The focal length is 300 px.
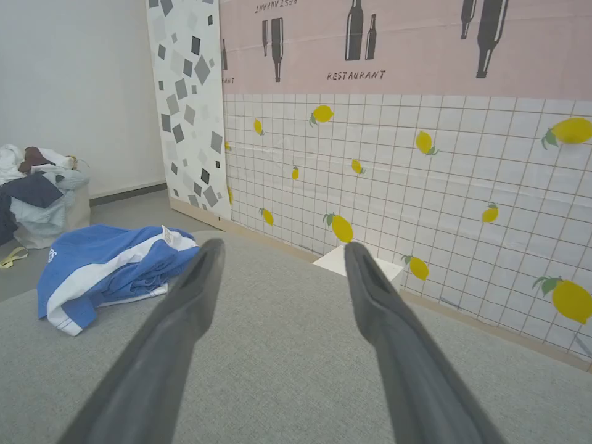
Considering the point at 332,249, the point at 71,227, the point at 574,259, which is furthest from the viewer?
the point at 71,227

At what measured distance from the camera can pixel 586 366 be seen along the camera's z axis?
0.700 m

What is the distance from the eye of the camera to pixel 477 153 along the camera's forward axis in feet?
2.404

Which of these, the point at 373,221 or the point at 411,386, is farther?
the point at 373,221

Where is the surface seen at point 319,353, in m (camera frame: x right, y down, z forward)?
(0.023, 0.135, 0.315)

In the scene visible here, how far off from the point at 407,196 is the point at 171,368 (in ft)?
2.848

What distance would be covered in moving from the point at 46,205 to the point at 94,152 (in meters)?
0.689

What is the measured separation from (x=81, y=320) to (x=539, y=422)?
1.505ft

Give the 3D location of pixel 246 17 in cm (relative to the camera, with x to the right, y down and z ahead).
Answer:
(-16.6, -69.5, 101.2)

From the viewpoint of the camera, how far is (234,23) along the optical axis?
3.446ft

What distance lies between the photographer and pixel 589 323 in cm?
68.2

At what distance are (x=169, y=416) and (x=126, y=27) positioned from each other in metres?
2.174

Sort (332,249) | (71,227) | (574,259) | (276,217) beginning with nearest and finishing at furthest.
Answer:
(574,259), (332,249), (276,217), (71,227)

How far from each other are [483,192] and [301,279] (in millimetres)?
545

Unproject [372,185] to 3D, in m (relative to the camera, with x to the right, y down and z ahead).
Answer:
(0.223, -0.106, 0.918)

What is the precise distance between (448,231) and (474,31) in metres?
0.461

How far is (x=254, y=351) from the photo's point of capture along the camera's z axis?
313 millimetres

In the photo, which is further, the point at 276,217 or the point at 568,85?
the point at 276,217

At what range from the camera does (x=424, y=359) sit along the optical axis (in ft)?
0.220

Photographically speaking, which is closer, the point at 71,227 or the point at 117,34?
the point at 71,227

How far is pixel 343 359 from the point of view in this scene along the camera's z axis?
0.309 m

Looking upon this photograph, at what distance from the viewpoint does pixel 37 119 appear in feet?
4.797

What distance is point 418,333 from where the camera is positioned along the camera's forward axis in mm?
73
